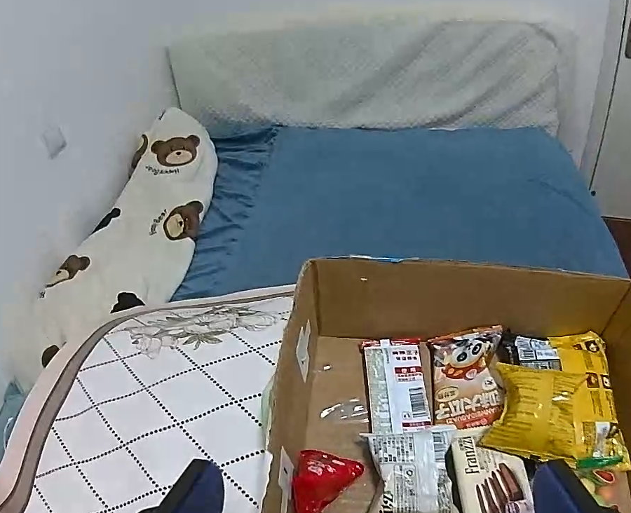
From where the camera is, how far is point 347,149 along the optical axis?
4.646 ft

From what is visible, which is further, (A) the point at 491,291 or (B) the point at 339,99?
(B) the point at 339,99

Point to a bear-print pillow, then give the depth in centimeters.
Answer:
(140,216), 116.8 centimeters

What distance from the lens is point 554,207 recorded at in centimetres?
107.1

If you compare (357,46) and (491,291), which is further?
(357,46)

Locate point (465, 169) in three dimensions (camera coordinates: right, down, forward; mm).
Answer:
(447, -277, 1253)

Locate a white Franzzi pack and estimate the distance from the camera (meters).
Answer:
(496,490), 0.277 meters

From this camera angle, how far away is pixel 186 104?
1596 millimetres

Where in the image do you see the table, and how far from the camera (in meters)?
(147,400), 0.388 meters

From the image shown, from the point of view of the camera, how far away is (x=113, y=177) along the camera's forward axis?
1.263 m

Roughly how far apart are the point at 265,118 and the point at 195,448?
1424 millimetres

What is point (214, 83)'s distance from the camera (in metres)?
1.538

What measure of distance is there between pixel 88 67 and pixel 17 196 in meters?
0.470

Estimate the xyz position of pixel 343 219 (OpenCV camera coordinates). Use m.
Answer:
(0.072, -0.100, 1.147)

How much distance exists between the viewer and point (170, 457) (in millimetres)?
345

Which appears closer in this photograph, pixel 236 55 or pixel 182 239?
pixel 182 239

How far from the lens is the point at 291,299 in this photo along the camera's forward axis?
0.516m

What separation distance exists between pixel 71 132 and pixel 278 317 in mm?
991

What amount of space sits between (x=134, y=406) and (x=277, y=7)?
1.435 m

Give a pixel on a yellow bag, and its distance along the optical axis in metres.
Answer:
(541, 415), 0.283 metres

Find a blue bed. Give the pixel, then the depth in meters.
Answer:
(406,205), 1.155 meters

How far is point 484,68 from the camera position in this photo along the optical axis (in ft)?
4.396
